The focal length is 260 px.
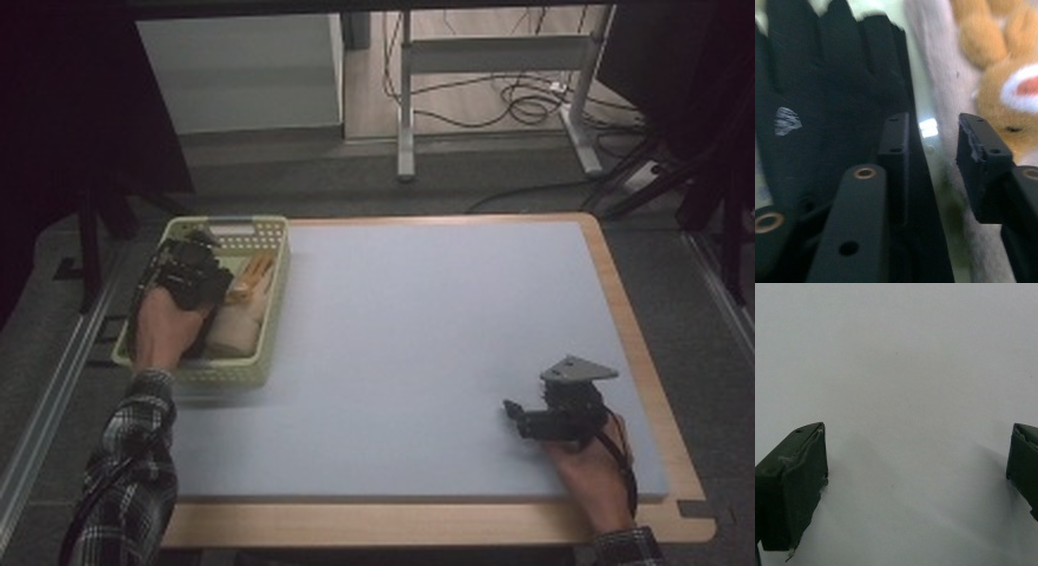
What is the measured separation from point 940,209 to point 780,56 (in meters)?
0.122

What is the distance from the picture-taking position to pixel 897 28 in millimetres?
154

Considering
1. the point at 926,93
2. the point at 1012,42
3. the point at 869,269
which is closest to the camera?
the point at 869,269

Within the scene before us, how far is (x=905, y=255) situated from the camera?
11.7cm

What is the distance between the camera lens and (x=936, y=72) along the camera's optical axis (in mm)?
142

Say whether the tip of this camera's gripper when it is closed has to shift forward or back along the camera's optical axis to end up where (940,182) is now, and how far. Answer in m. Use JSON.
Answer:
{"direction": "forward", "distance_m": 0.031}

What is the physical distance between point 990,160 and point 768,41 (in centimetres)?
14.1

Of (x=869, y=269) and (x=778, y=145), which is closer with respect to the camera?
(x=869, y=269)

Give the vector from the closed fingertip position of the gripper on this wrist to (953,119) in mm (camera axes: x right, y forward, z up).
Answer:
(11, 24, 14)

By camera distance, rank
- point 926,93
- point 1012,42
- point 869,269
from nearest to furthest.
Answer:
1. point 869,269
2. point 1012,42
3. point 926,93

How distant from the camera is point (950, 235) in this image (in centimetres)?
14.1

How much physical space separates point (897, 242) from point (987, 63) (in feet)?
0.319

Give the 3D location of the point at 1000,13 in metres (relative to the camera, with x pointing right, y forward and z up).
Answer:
(0.056, 0.131, 0.068)

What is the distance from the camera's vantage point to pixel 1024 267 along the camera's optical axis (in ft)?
0.199

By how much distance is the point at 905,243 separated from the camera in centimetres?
11.8

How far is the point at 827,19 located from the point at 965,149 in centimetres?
10.9

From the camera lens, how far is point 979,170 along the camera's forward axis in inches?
3.22

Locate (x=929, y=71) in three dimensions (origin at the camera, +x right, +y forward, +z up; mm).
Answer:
(20, 150, 41)

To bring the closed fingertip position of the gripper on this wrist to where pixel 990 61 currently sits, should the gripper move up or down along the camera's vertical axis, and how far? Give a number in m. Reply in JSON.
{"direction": "up", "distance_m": 0.042}

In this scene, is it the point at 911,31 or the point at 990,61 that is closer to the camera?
the point at 990,61

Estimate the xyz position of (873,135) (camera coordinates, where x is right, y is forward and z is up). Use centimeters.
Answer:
(-1.1, 12.9, 0.3)

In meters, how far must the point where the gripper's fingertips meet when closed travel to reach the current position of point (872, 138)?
0.036

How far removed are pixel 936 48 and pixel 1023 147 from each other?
71 mm

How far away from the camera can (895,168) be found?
80 millimetres

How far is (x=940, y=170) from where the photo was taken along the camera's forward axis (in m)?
0.143

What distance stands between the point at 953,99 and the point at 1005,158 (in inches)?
2.57

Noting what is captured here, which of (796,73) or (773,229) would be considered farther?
(796,73)
